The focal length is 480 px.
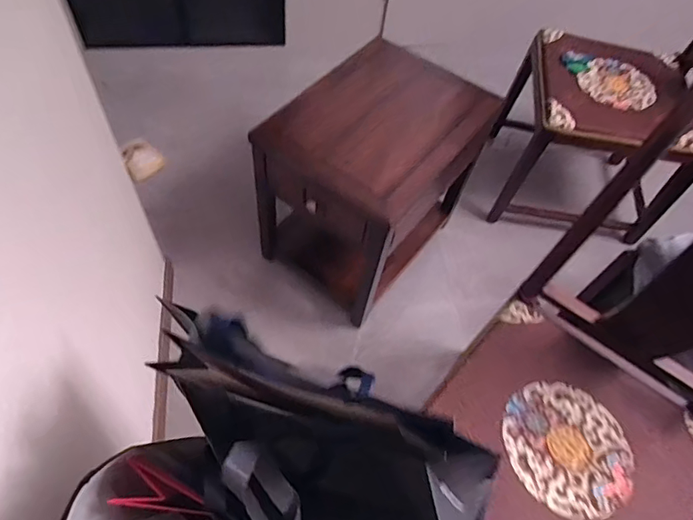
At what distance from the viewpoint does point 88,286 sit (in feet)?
2.790

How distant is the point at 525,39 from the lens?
7.528 ft

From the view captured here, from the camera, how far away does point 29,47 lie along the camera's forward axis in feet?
2.337

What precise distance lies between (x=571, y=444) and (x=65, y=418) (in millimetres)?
871

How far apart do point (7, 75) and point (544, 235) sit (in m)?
1.562

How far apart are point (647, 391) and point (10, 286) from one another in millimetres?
1126

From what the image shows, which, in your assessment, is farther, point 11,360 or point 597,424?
point 597,424

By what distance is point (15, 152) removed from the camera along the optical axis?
653mm

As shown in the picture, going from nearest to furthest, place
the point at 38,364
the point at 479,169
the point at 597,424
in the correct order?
the point at 38,364
the point at 597,424
the point at 479,169

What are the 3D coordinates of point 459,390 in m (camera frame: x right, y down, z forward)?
(0.209, 0.241, 0.917)

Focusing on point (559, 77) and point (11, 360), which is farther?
point (559, 77)

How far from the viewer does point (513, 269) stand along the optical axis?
1714 mm

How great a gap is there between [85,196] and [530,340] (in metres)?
0.913

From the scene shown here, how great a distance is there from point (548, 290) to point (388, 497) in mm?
598

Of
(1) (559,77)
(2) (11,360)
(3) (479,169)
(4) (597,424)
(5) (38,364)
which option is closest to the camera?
(2) (11,360)

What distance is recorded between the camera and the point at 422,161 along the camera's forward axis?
3.760 feet

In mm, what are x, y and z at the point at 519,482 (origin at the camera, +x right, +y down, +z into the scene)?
(299, 386, 865)

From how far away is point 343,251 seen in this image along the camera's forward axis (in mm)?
1311

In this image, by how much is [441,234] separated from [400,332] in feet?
1.222

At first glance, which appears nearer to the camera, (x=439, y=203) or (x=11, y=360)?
(x=11, y=360)

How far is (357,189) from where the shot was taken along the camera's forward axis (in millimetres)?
1078

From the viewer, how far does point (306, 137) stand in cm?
113.1

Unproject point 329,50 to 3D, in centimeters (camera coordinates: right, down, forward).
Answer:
(-7.4, -88.2, 201.4)
